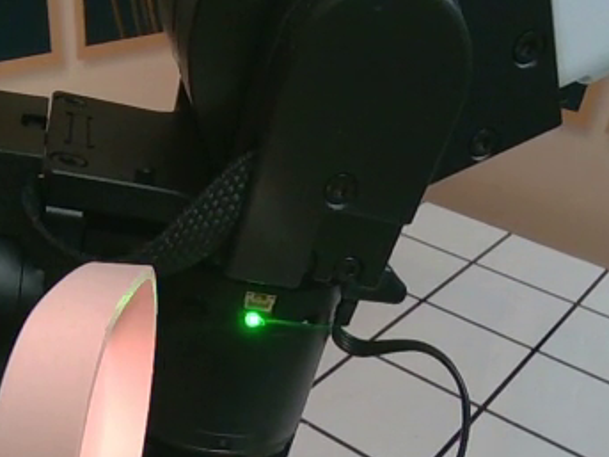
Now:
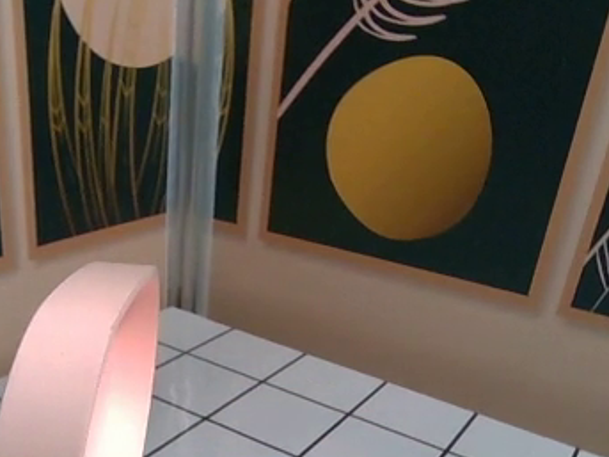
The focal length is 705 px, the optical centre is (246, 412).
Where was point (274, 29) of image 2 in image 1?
out of view
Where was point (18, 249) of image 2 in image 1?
[67, 48]
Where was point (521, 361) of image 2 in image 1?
[563, 184]
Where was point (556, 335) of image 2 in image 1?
[602, 155]
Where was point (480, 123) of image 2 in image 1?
out of view
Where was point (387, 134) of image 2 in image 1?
out of view
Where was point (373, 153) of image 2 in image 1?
out of view
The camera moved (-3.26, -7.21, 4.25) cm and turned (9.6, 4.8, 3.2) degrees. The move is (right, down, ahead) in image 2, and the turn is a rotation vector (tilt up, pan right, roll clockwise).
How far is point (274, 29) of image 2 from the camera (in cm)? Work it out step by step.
Same point in image 1: out of view, so can't triangulate
Depth by eye: about 74.4 cm
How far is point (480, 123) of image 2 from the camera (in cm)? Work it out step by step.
Same point in image 1: out of view, so can't triangulate
Depth by eye: about 67.3 cm
